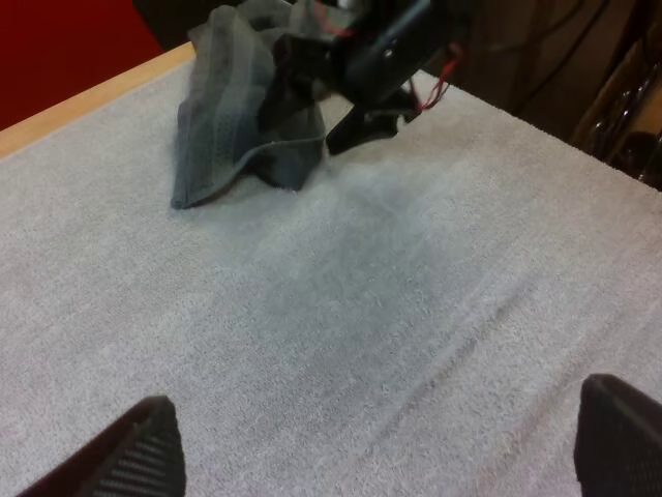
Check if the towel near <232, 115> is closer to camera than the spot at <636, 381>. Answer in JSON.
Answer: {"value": false}
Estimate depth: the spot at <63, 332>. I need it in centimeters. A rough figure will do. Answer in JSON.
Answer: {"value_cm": 49}
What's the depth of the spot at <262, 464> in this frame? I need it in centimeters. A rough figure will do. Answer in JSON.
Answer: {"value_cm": 42}
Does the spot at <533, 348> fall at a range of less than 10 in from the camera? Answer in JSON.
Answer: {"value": false}
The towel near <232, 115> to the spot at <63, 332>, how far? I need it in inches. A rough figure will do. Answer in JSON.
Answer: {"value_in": 10}
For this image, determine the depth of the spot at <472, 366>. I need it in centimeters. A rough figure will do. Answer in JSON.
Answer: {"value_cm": 47}
